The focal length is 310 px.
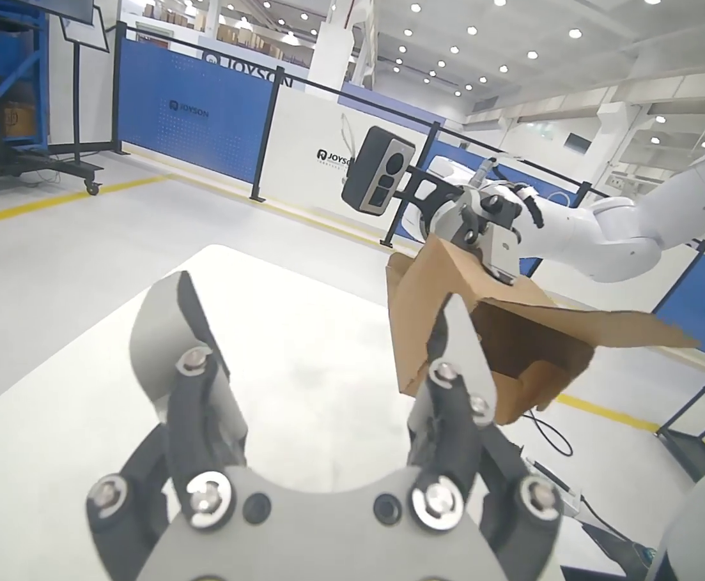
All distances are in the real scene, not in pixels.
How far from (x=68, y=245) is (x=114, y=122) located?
7.352 feet

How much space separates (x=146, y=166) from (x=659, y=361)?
17.538 ft

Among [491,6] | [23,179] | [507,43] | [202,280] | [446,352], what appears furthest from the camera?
[507,43]

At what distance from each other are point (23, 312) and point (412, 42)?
6663mm

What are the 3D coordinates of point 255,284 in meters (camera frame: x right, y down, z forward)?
(-0.184, -0.012, 0.571)

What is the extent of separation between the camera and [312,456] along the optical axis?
1.060 ft

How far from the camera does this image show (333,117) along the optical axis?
2.753 m

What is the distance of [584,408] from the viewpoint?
183.2cm

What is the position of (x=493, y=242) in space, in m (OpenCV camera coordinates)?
(0.093, -0.031, 0.207)

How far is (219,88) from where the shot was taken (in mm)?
2658

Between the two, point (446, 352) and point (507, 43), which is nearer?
point (446, 352)

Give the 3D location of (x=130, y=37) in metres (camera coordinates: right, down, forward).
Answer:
(-2.148, -2.477, 2.649)

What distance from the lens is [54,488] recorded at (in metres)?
0.200

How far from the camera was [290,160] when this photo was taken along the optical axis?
2.943 metres

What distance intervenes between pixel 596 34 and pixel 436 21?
2212 millimetres

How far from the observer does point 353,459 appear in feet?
1.116

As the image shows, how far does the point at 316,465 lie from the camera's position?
315 mm

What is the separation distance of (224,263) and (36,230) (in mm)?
1632

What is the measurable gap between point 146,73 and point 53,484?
365.9 cm

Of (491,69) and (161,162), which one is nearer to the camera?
(161,162)

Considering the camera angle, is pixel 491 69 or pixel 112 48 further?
pixel 491 69

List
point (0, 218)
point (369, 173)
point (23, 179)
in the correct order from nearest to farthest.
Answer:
point (369, 173), point (0, 218), point (23, 179)

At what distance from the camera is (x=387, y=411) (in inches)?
16.82
